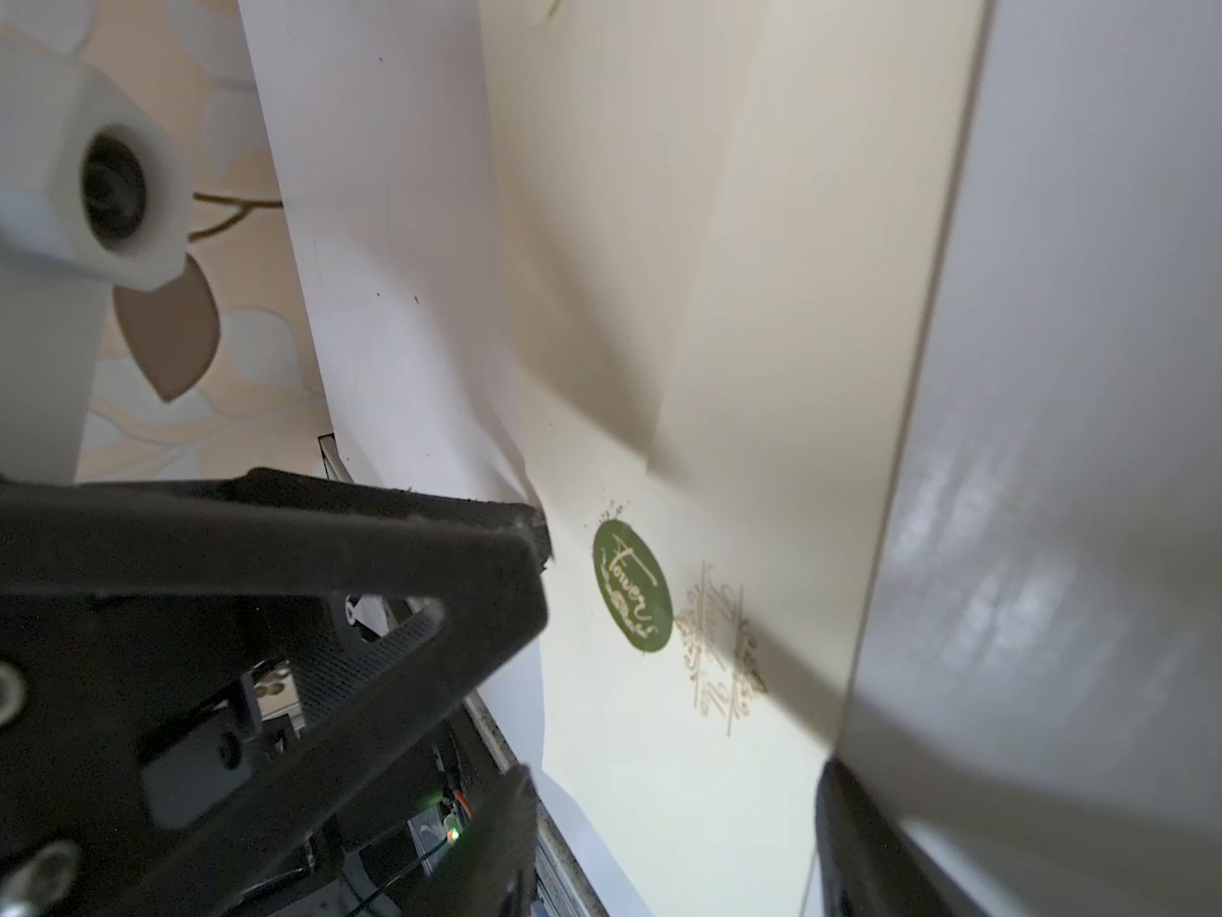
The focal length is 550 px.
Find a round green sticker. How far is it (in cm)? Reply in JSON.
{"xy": [635, 591], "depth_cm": 13.2}
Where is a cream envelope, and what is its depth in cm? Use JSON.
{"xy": [729, 146], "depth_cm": 7.4}
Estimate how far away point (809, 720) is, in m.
0.097
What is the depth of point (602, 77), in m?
0.088
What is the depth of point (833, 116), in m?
0.063
